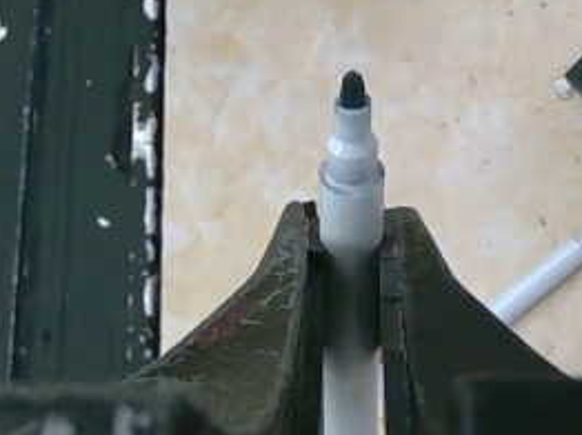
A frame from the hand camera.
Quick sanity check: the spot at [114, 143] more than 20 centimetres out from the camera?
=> yes
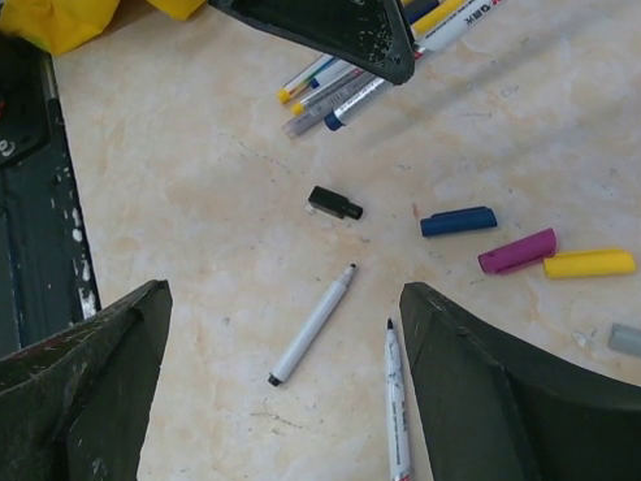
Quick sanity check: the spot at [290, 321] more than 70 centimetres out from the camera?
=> no
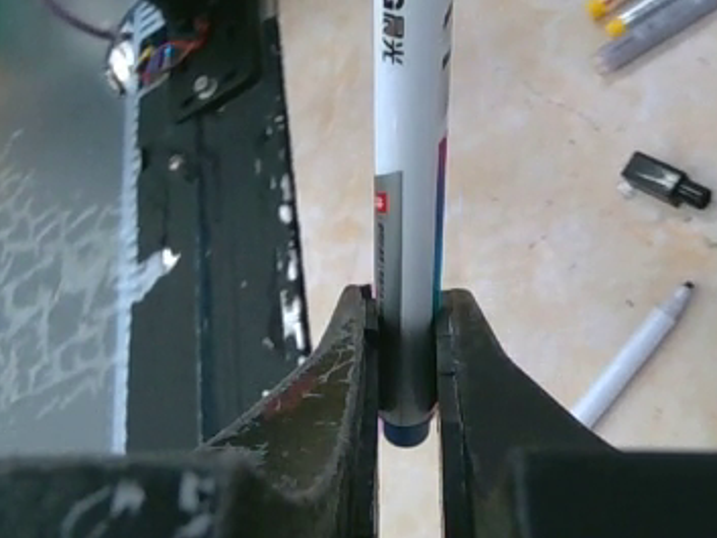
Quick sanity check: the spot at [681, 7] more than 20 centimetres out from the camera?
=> yes
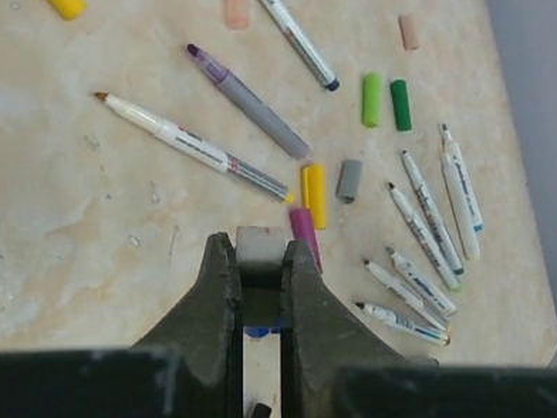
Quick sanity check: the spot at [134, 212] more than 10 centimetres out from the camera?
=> yes
